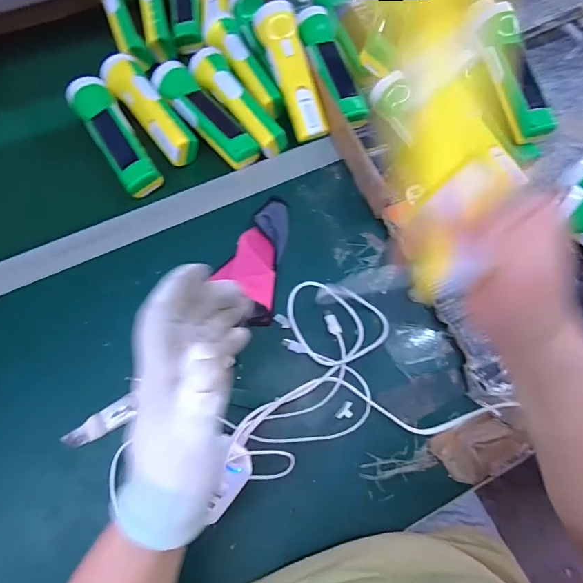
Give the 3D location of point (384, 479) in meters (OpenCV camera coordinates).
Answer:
(0.091, 0.182, 0.380)

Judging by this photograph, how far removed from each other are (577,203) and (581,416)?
0.27 meters

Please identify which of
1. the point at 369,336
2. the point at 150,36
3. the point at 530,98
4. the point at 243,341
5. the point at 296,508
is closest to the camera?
the point at 243,341

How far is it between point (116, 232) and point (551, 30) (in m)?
0.69

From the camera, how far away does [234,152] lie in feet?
1.59

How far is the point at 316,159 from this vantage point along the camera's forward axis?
506 millimetres

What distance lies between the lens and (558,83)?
0.55 metres

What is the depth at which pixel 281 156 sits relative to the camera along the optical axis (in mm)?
511

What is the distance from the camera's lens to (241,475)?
353 mm

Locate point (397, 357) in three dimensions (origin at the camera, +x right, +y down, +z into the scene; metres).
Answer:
(0.115, 0.071, 0.421)

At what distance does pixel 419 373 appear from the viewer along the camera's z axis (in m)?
0.41

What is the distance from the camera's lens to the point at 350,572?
295 millimetres

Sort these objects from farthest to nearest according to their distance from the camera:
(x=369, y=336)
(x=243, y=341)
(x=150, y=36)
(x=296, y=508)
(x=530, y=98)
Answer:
(x=150, y=36), (x=530, y=98), (x=369, y=336), (x=296, y=508), (x=243, y=341)

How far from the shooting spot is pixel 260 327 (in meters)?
0.42

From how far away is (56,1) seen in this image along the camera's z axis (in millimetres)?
601

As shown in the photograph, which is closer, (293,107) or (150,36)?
(293,107)

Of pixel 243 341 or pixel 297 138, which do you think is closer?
pixel 243 341

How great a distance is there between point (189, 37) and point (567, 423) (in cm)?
64.3

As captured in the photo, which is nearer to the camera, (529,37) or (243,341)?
(243,341)

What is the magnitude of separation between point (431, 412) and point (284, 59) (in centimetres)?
45.3

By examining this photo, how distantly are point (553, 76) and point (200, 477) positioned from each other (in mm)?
685

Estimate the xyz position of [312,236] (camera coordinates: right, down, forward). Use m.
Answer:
(0.025, -0.067, 0.473)

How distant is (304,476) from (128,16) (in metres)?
0.65
